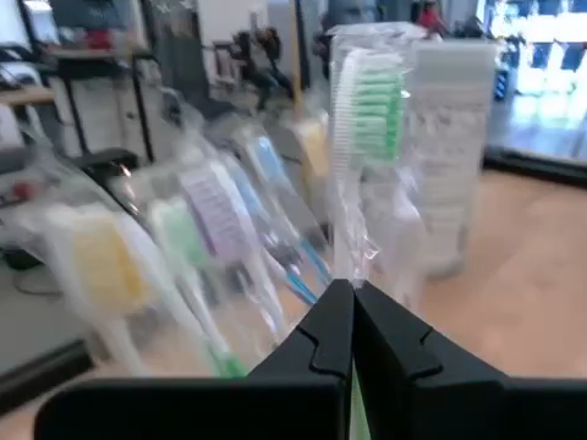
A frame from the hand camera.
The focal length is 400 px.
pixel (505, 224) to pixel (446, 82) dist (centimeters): 26
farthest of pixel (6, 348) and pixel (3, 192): pixel (3, 192)
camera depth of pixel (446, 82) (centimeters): 30
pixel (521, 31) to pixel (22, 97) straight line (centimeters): 481
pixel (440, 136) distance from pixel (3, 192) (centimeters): 268
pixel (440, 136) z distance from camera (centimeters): 32
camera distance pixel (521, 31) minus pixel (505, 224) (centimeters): 387
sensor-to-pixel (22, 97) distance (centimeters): 204
